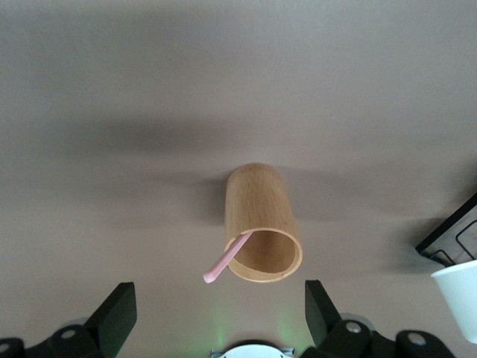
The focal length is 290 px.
Prompt: The white cup at 456,280 or the brown cylindrical holder at 257,205: which one is farther away from the camera?
Response: the white cup

Prompt: is the brown cylindrical holder at 257,205 thinner than 1 inch across
Response: nope

Prompt: depth of the pale-pink chopstick at 212,274
[inches]
Response: 8.7 inches

